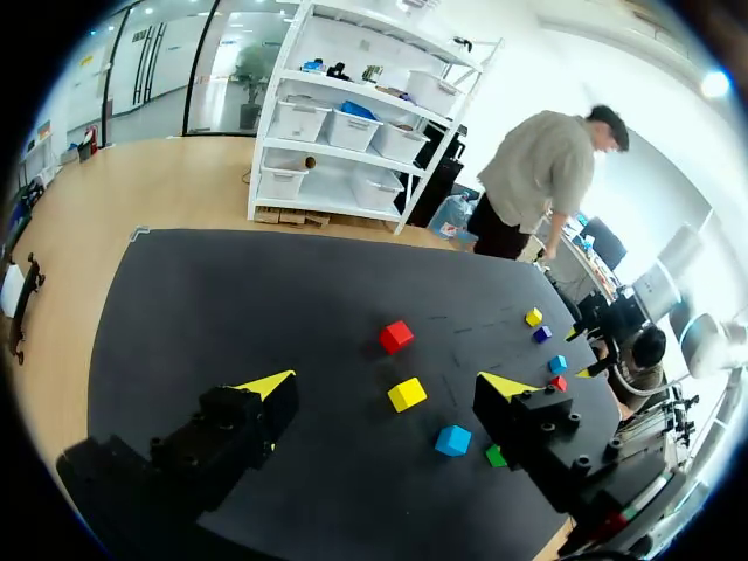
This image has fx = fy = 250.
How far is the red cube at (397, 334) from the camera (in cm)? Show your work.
Physical size ≈ 4.1 cm
Edge pixels: (382, 345), (408, 328)
Size in pixels = √((408 − 382)² + (345 − 328)²) = 31 px
Distance from the camera = focal length × physical size ÷ size in pixels = 250 × 4.1 ÷ 31 = 33.1 cm
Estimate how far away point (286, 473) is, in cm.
18.0
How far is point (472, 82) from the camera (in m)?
1.40
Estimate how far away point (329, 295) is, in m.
0.36
